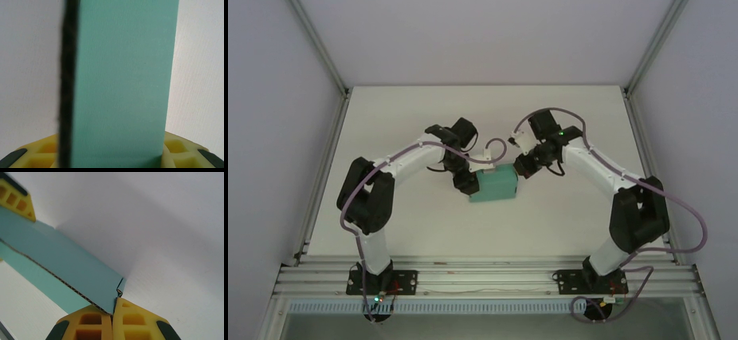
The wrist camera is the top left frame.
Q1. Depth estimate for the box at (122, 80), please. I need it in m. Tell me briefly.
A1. The estimated depth of the box at (122, 80) from the camera is 0.060 m.

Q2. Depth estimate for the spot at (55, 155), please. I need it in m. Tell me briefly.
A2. The estimated depth of the spot at (55, 155) from the camera is 0.063 m.

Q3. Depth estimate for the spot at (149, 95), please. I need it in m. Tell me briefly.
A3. The estimated depth of the spot at (149, 95) from the camera is 0.062 m.

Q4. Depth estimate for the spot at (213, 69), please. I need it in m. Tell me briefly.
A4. The estimated depth of the spot at (213, 69) from the camera is 0.185 m.

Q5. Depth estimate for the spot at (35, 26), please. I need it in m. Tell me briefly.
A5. The estimated depth of the spot at (35, 26) from the camera is 0.142 m.

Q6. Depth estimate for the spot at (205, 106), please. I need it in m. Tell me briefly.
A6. The estimated depth of the spot at (205, 106) from the camera is 0.188 m.

